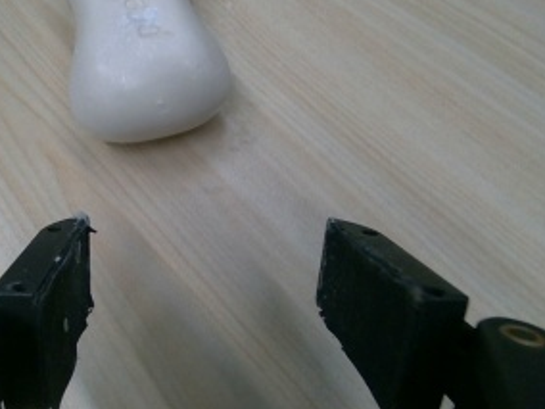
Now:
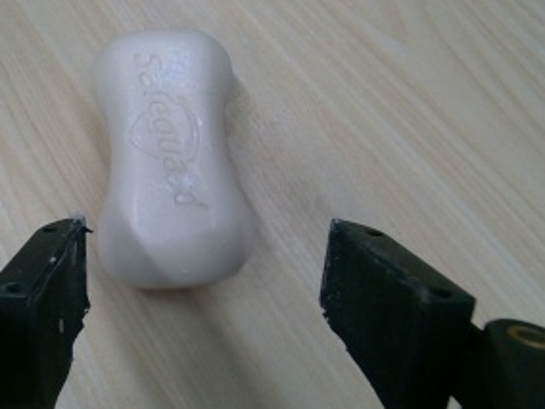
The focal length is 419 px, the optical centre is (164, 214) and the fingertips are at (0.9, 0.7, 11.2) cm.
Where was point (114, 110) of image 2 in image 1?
out of view
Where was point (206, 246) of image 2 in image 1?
[175, 69]
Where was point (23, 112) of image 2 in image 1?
out of view
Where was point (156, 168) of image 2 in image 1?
[117, 9]
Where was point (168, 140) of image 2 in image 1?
out of view
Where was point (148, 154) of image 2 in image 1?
out of view
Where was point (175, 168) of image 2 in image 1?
[137, 6]
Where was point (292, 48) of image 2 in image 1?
out of view
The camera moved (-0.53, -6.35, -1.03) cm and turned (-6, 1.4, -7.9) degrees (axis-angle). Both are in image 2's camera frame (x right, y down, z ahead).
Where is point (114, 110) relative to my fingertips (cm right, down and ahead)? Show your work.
Same point in image 1: out of view, so can't triangulate
Depth by eye ≈ 14.0 cm
Right of the camera = (x − centre x) × depth ÷ focal length = (114 − 164) × 14.0 ÷ 419 = -1.7 cm
Down from the camera = (y − centre y) × depth ÷ focal length = (110 − 214) × 14.0 ÷ 419 = -3.5 cm
From the fingertips = (right, down, depth) − fingertips = (-1.7, -3.5, 14.0) − (0.9, 0.7, 11.2) = (-2.6, -4.2, 2.8) cm
Between the fingers? no
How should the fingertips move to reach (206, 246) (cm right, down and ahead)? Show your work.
Same point in image 1: (175, 69)
Lens distortion: small
With the camera's turn undone = (175, 69) rotated by (6, -1.4, 7.9) degrees = (189, 20)
Parallax in y = 20 − 246 = -226 px
Pixels from centre = 20 − 214 = -194 px
Depth = (focal length × move down − pixels from centre × move ahead) ÷ parallax = (419 × (-6.35) − (-194) × (-1.03)) ÷ (-226) = (-2660.65 − 199.82) ÷ (-226) = -2860.47 ÷ (-226) = 12.7 cm
Right of the camera = (x − centre x) × depth ÷ focal length = (206 − 164) × 12.7 ÷ 419 = 1.3 cm
Down from the camera = (y − centre y) × depth ÷ focal length = (246 − 214) × 12.7 ÷ 419 = 1.0 cm
From the fingertips = (right, down, depth) − fingertips = (1.3, 1.0, 12.7) − (0.9, 0.7, 11.2) = (0.4, 0.3, 1.5) cm
Between the fingers? maybe
